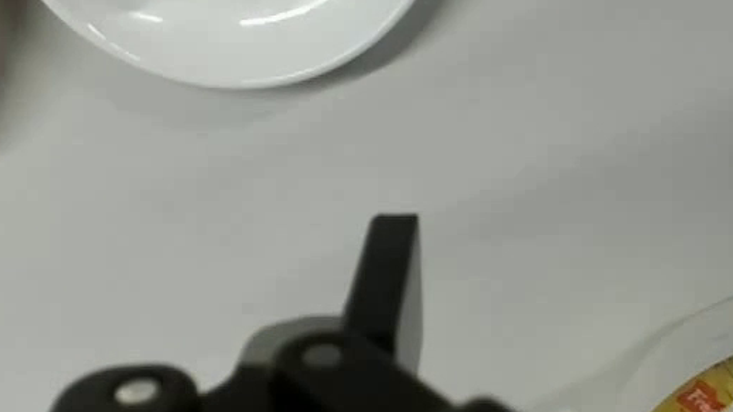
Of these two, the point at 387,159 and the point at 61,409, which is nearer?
the point at 61,409

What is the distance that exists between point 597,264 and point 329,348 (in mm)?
258

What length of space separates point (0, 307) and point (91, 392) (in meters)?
0.272

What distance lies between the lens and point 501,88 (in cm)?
32.8

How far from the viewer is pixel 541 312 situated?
14.64 inches

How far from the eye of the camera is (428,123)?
1.098 feet

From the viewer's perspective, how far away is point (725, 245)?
0.358 meters

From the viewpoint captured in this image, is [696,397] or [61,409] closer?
[61,409]

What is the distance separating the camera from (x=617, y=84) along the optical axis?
32.7 cm

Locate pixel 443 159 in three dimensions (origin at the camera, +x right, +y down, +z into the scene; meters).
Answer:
(0.026, -0.015, 0.341)

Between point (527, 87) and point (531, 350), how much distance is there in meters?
0.105

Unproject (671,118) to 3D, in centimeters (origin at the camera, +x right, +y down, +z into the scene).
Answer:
(10.1, -2.9, 33.3)

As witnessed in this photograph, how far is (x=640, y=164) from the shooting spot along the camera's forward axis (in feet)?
1.122

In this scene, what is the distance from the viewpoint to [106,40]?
30.1 centimetres

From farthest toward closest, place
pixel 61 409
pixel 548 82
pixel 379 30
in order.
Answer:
pixel 548 82, pixel 379 30, pixel 61 409

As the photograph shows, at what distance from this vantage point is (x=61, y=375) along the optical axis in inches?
15.08

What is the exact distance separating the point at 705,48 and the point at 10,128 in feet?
0.716

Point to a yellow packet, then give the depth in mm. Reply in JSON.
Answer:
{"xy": [695, 411], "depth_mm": 369}
